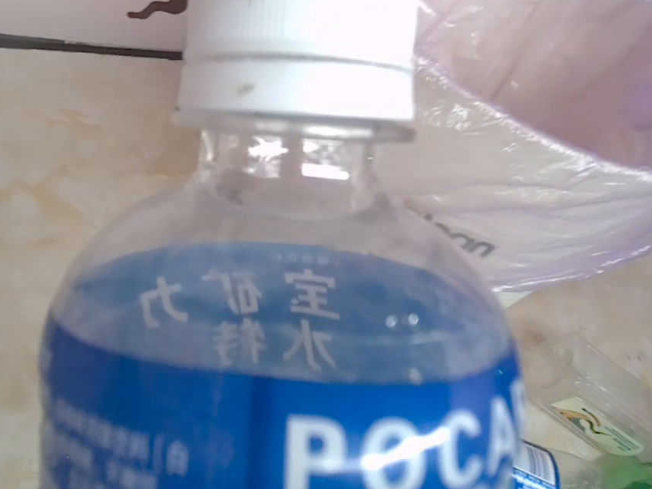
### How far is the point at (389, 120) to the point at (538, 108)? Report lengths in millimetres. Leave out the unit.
398

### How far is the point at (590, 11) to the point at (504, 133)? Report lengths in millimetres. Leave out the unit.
247

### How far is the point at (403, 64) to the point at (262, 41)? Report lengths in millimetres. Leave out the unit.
21

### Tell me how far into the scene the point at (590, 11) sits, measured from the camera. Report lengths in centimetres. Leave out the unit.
38.8

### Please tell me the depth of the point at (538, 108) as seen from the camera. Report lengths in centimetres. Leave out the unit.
43.0

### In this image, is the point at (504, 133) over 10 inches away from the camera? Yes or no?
no

